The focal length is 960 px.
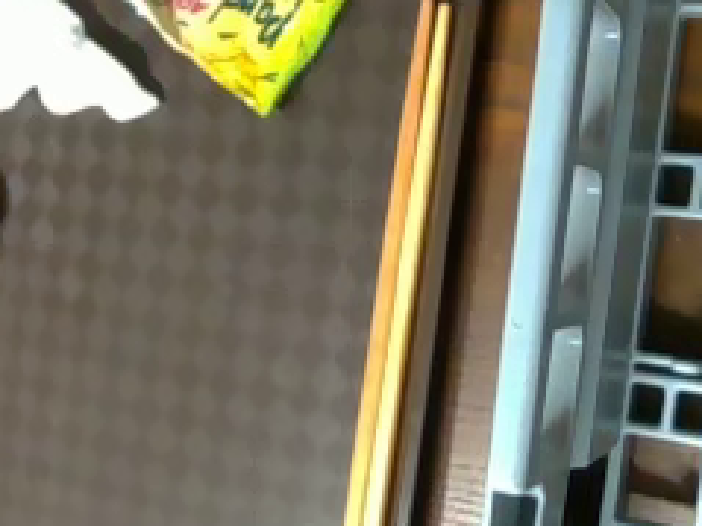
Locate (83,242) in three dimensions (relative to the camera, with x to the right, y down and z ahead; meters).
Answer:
(-0.108, -0.008, 0.397)

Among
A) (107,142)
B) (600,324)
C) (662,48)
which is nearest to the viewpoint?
(600,324)

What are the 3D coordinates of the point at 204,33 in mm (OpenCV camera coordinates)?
(-53, -84, 357)

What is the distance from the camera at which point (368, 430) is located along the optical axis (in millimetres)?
334

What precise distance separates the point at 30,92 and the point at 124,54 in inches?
1.99

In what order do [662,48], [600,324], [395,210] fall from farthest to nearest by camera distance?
1. [395,210]
2. [662,48]
3. [600,324]

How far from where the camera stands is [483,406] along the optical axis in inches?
12.57

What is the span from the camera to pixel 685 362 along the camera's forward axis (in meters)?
0.277

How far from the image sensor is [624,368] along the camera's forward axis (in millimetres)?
278

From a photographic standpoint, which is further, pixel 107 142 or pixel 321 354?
pixel 107 142

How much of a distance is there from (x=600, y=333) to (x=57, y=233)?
24.3cm

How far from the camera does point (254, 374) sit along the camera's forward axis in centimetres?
36.0

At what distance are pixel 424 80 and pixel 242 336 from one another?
11.7 cm

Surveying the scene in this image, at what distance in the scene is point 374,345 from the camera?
13.14 inches

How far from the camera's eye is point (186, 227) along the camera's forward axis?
37.5cm

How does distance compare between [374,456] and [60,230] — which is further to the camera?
[60,230]

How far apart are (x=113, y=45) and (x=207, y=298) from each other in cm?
11.0

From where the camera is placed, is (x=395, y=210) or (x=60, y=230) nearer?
(x=395, y=210)

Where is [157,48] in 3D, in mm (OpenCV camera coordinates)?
(-75, -83, 381)

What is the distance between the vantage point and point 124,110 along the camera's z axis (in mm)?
385

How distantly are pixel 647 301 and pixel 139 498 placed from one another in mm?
216

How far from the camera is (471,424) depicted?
321 mm

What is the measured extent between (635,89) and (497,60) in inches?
2.71
